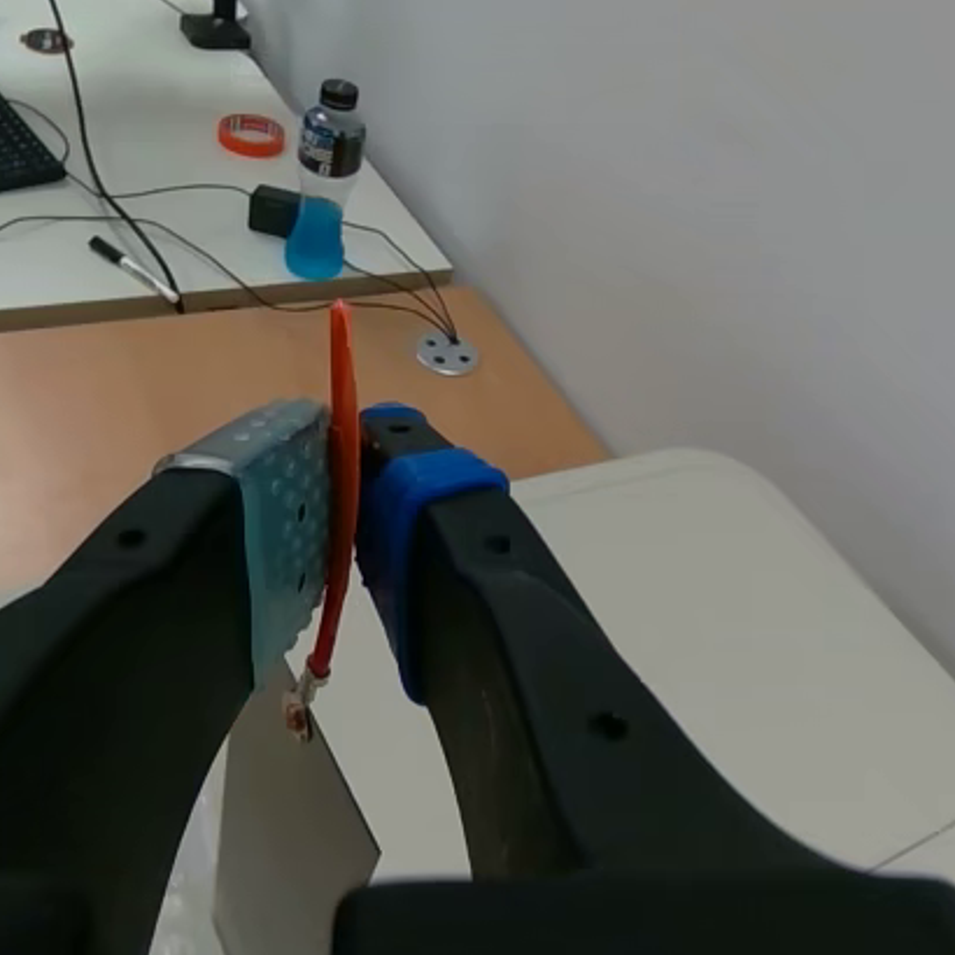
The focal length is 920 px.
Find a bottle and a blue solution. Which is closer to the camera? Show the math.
Bottle: at (331, 143), depth ≈ 94.7 cm
Blue solution: at (315, 245), depth ≈ 105.0 cm
Compare the depths: 94.7 < 105.0
Answer: bottle
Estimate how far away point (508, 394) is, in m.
0.989
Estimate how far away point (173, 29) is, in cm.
150.1
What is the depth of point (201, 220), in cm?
109.7
